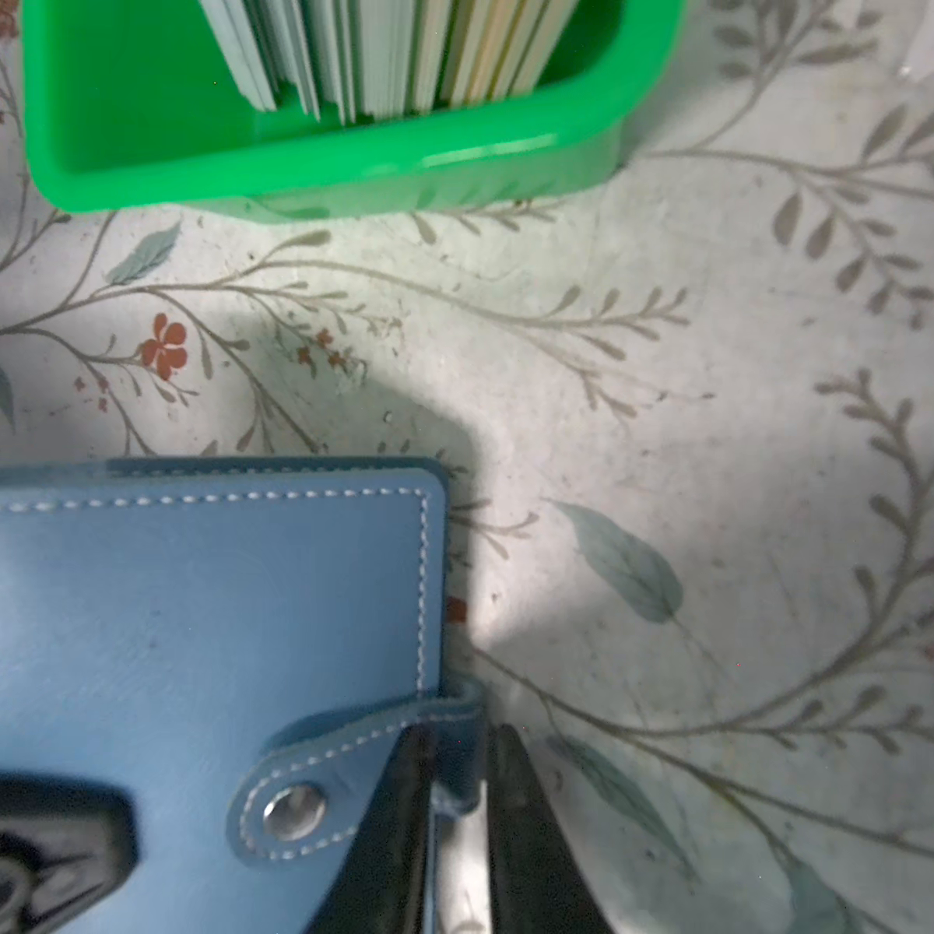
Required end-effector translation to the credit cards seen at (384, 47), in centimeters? Left by 1.0 cm / up by 10.3 cm / forward by 3.2 cm
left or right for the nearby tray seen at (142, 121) Left
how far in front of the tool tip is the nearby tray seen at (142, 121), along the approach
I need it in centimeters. Around 4.5 cm
